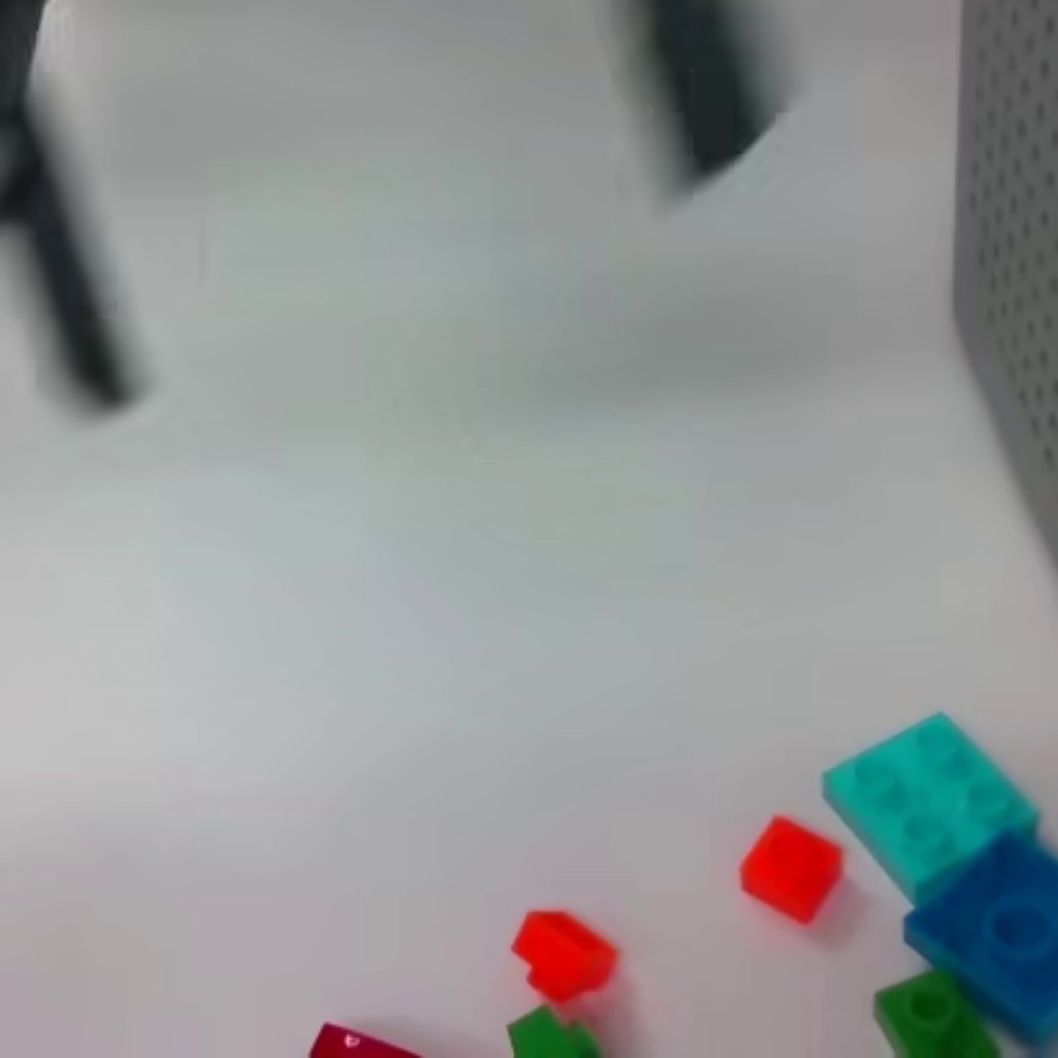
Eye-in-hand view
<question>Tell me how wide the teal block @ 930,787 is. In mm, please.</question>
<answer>32</answer>
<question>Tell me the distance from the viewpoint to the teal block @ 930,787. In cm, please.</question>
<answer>32.7</answer>
